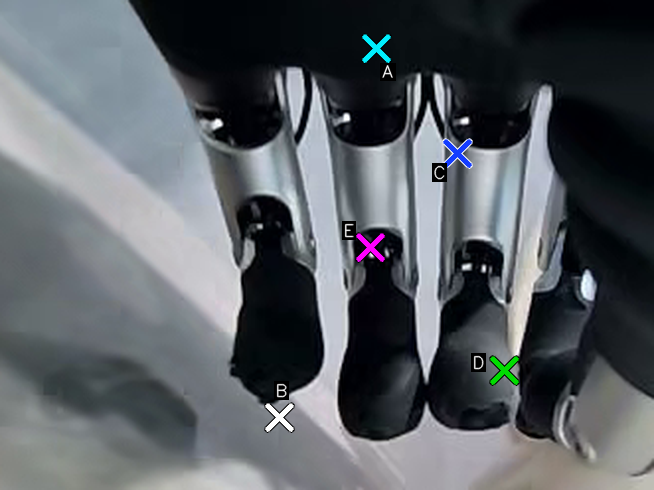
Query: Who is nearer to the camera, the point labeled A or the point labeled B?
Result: The point labeled A.
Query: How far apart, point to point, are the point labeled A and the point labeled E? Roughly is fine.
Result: 3 in.
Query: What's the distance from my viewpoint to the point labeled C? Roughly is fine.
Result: 5 in.
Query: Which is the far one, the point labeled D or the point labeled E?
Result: The point labeled E.
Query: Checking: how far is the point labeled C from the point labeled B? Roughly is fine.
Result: 3 in.
